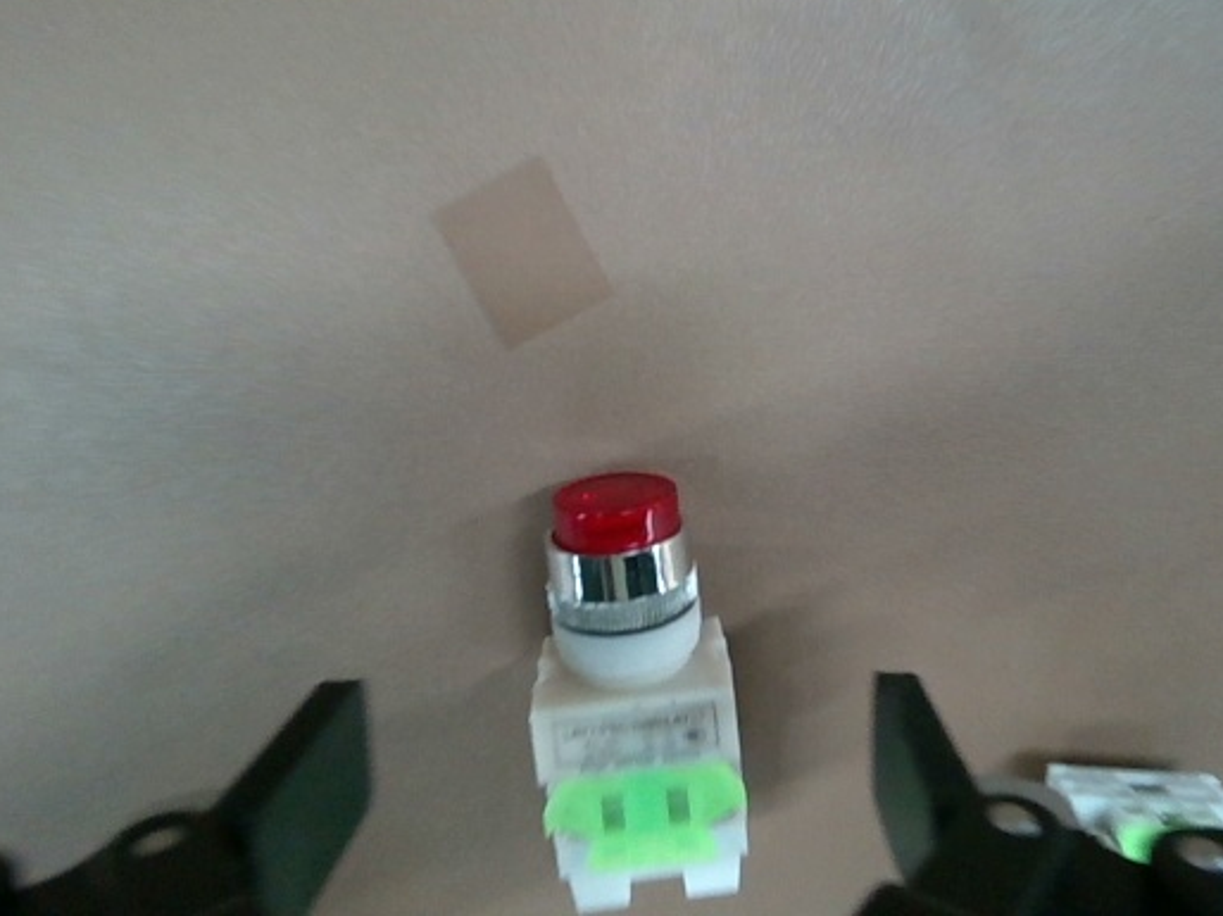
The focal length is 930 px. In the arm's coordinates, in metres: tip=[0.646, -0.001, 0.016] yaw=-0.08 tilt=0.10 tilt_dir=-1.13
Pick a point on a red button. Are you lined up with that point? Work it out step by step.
Red button: at (626, 691)
Where the gripper would land: (625, 703)
Offset right in the picture ≈ 0.001 m
Offset up in the picture ≈ 0.003 m
Picture right, in the arm's axes = (cos(yaw), sin(yaw)) = (cos(-0.08), sin(-0.08)) = (0.997, -0.080)
Picture up, in the arm's axes = (-sin(yaw), cos(yaw)) = (0.080, 0.997)
Move = offset right × picture right + offset up × picture up = 0.001 × (0.997, -0.080) + 0.003 × (0.080, 0.997) = (0.001, 0.003) m
Target = tip + move = (0.646, -0.001) + (0.001, 0.003) = (0.647, 0.002) m
Length of the move = √(0.001² + 0.003²) = 0.003 m
Lined up (within 0.02 m)? 0.003 < 0.02, so yes
